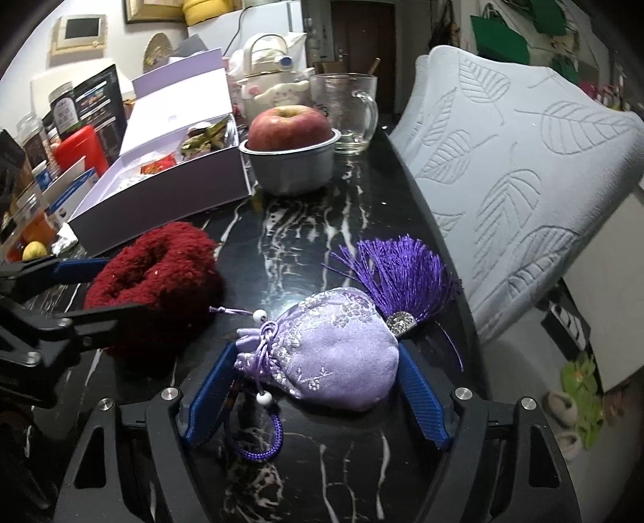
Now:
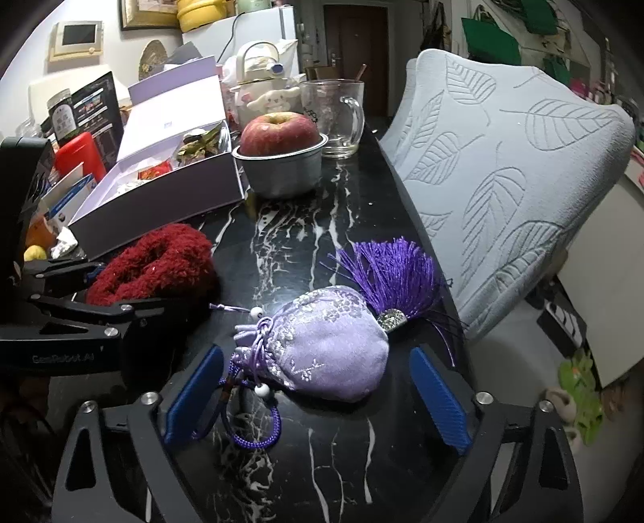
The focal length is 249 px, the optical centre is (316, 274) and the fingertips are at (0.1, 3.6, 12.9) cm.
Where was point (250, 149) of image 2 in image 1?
[259, 143]
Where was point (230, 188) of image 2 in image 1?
[236, 184]
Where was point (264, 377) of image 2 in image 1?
[267, 384]
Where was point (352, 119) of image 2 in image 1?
[364, 114]
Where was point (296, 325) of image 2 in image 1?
[303, 331]
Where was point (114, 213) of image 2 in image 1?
[116, 209]
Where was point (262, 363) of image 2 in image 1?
[266, 370]
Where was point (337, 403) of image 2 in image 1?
[346, 412]
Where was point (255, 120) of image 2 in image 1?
[264, 113]
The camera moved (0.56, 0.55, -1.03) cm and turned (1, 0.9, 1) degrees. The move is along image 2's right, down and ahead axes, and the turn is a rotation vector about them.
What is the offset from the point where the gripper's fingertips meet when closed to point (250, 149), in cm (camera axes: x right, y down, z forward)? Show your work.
In image 1: (259, 143)
Lens distortion: too large to triangulate
Estimated depth ≈ 19.7 cm
Right of the camera ≈ -5.9 cm
Down from the camera ≈ -11.2 cm
Offset = (right, down, depth) - fingertips = (-5.9, -11.2, 19.7) - (0.1, 3.6, 12.9) = (-6.0, -14.8, 6.8) cm
Is that point where the fingertips would close? no
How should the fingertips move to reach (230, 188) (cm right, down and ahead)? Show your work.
In image 1: (236, 184)
Lens distortion: small
Without the rotation = (236, 184) rotated by (-1, -0.9, -1) degrees = (231, 190)
Shift in y = 190 - 188 = 2 px, too small to triangulate
Estimated depth ≈ 23.8 cm
Right of the camera ≈ -9.1 cm
Down from the camera ≈ -9.0 cm
Offset = (right, down, depth) - fingertips = (-9.1, -9.0, 23.8) - (0.1, 3.6, 12.9) = (-9.2, -12.6, 10.9) cm
Is that point where the fingertips would close? no
